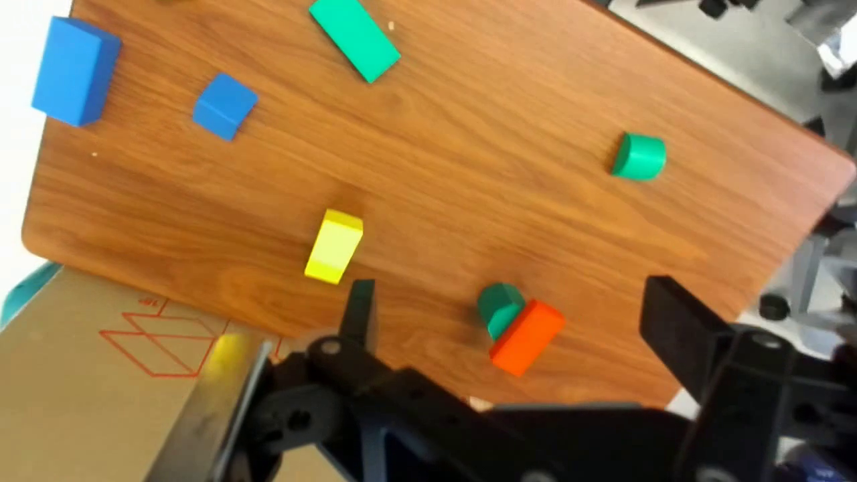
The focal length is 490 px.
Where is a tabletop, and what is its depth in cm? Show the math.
Position in the image: (468, 174)
Edge pixels: (117, 67), (769, 277)
Size in pixels = sqrt((769 - 117)^2 + (277 - 67)^2) = 685 px
True size ≈ 54.1 cm
Distance = focal length * true size / size in pixels = 490 * 54.1 / 685 = 38.7 cm
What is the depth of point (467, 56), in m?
0.340
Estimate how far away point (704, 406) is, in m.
0.089
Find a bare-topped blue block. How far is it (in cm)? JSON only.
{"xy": [75, 71], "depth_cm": 29.6}
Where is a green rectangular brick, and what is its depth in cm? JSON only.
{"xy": [354, 39], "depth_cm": 31.9}
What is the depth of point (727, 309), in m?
0.450
